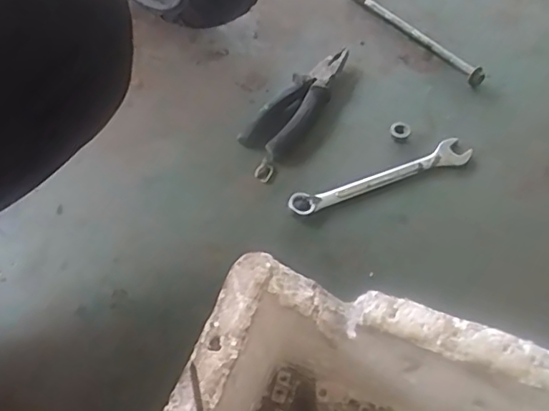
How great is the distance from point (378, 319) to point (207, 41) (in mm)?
487

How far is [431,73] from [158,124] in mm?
320

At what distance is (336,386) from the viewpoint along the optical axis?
0.420 metres

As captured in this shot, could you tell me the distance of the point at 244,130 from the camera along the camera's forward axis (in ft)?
1.981

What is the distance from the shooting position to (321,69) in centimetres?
64.3

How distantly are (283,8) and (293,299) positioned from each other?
19.63 inches

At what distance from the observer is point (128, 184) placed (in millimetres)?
603

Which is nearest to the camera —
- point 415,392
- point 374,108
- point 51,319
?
point 415,392

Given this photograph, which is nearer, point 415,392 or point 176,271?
point 415,392

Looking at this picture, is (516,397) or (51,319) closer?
(516,397)

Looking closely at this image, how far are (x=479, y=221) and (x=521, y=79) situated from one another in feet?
0.679

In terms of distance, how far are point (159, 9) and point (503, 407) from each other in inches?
21.20

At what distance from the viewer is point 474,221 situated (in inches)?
21.66

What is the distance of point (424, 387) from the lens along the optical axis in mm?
355

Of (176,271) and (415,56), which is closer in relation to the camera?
(176,271)

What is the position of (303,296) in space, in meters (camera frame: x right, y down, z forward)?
(0.018, 0.057, 0.351)

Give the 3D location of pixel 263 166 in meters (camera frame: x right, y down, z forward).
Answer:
(-0.011, -0.040, 0.587)

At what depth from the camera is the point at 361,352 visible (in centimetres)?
35.9

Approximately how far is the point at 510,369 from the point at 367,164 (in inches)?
12.26

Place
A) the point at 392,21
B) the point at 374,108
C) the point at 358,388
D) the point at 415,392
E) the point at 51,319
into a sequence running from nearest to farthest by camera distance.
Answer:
the point at 415,392 < the point at 358,388 < the point at 51,319 < the point at 374,108 < the point at 392,21

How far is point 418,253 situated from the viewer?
543mm

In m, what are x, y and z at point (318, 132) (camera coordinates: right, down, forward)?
(0.048, -0.078, 0.608)

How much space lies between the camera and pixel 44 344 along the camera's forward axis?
498 millimetres
